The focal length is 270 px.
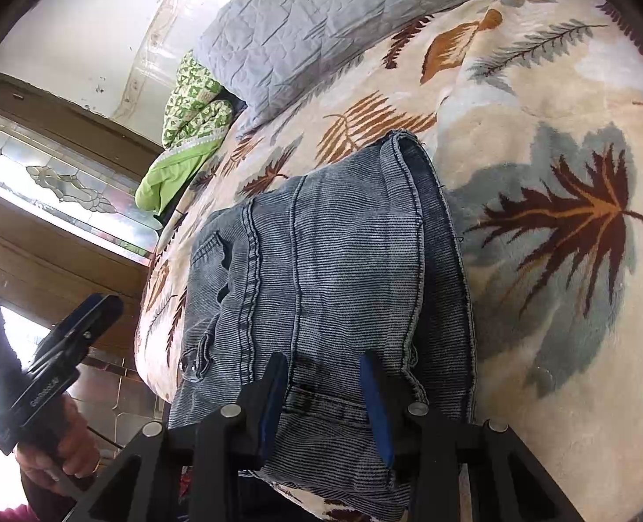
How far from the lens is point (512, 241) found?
0.102 m

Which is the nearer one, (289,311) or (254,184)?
(289,311)

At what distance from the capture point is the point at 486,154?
0.117m

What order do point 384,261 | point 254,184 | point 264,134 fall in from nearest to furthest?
point 384,261 → point 254,184 → point 264,134

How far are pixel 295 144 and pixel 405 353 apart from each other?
0.926 ft

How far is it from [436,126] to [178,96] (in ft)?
2.600

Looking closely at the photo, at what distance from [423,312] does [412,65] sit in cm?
25.5

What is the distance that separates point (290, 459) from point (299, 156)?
27.3 cm

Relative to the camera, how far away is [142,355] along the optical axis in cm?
47.9

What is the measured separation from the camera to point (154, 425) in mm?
61

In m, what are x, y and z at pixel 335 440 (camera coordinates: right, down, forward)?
(0.006, 0.073, 0.092)

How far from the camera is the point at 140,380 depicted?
2.907 ft

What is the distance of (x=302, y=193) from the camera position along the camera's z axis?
15.2cm

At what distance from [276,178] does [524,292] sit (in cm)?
27.0

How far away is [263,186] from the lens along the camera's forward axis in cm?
31.1

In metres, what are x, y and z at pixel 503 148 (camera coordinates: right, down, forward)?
(0.096, -0.063, 0.111)

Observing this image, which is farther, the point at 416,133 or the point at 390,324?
the point at 416,133

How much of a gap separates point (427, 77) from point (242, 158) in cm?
37.6

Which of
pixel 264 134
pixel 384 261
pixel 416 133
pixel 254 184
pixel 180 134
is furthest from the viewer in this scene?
pixel 180 134

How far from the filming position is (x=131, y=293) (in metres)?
0.950

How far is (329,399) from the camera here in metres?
0.104

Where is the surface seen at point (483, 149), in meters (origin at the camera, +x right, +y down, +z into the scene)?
(0.087, -0.063, 0.119)

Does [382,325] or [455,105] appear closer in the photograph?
[382,325]
